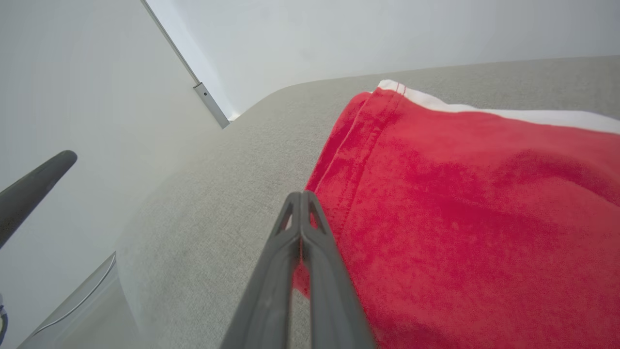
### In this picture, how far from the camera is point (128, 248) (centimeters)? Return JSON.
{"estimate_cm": 36.0}

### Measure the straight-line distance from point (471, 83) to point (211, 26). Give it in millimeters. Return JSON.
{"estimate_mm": 886}

